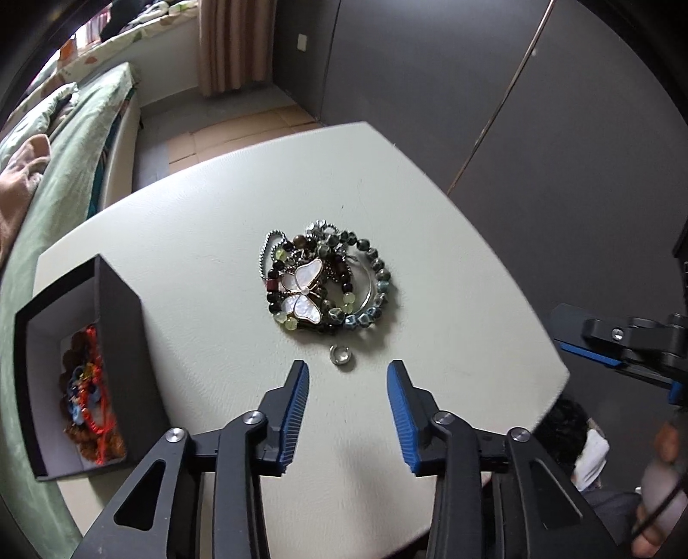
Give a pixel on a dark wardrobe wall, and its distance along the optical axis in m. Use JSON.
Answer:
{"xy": [516, 108], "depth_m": 0.341}

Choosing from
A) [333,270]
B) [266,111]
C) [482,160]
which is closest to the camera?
[333,270]

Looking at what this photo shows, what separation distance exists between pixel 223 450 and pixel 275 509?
0.312 feet

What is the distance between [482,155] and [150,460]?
677mm

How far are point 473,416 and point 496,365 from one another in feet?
0.14

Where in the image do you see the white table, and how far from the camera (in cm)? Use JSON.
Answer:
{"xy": [452, 301], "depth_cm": 18.8}

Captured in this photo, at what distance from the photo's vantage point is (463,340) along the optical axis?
0.18 m

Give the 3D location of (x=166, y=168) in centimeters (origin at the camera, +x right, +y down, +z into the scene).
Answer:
(-72.1, -52.6, 78.9)

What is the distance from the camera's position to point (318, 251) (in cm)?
17.1

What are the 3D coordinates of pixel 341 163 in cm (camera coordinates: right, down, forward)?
(-0.4, -13.3, 23.6)

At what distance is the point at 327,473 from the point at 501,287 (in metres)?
0.19

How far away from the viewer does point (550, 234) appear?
1.361 feet

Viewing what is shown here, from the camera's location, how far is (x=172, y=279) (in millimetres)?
163

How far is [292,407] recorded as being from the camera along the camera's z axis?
0.278ft

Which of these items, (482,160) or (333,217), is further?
(482,160)

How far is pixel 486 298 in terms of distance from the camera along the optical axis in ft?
0.63

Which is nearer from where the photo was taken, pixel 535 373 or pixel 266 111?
pixel 535 373

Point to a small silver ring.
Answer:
(341, 356)

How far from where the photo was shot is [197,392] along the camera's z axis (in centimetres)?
13.6

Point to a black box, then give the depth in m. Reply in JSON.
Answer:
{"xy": [121, 327], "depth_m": 0.109}

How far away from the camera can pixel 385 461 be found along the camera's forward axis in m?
0.14
